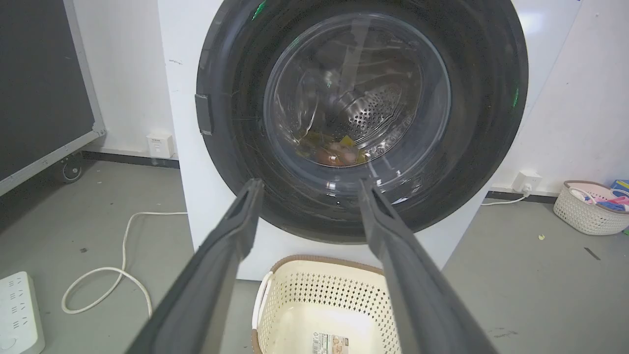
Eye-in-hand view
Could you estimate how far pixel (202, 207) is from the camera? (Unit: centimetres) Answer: Roughly 49.9 cm.
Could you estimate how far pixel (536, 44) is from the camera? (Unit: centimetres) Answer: Roughly 34.5 cm.
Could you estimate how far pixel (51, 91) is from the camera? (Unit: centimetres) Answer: Roughly 74.9 cm.
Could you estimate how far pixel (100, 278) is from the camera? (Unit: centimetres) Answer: Roughly 60.7 cm.
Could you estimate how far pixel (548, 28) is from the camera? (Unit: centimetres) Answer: Roughly 33.3 cm.
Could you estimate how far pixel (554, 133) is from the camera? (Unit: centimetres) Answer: Roughly 98.7 cm.
